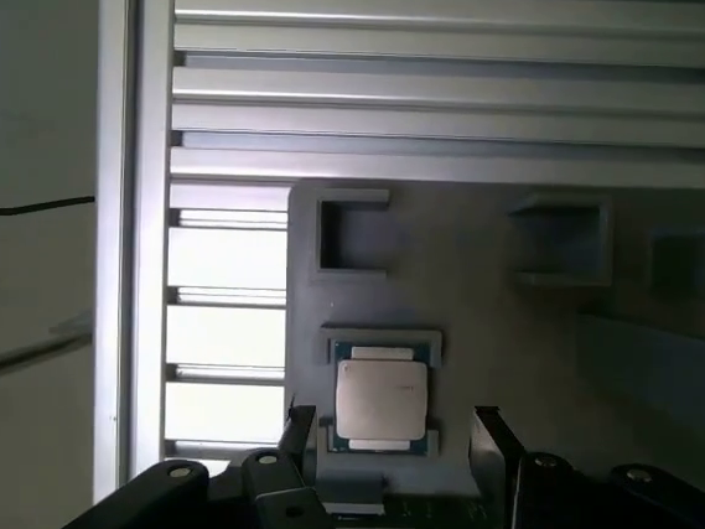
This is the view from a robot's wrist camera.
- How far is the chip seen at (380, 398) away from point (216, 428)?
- 3.5 in
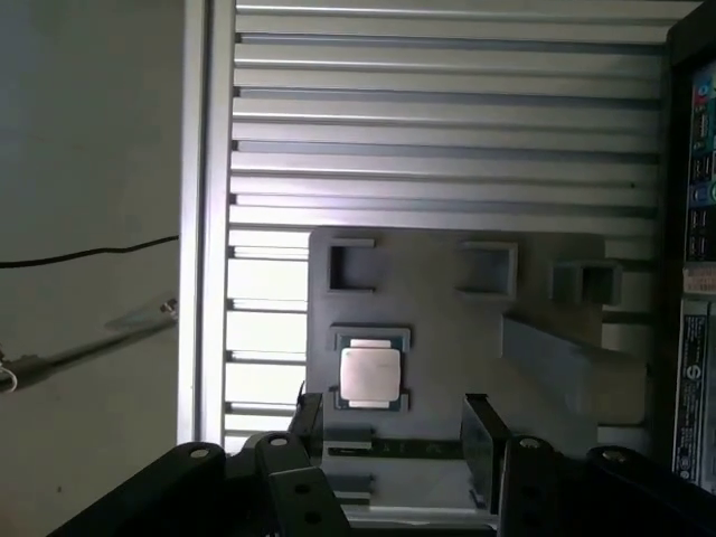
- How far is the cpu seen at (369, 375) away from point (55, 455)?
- 51.2 in
